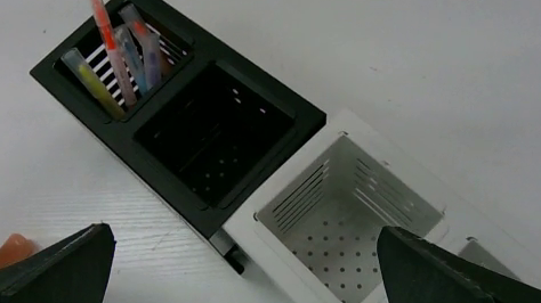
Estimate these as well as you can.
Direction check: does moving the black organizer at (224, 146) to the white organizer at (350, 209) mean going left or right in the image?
right
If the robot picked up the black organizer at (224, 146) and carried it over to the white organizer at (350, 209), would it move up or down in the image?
down
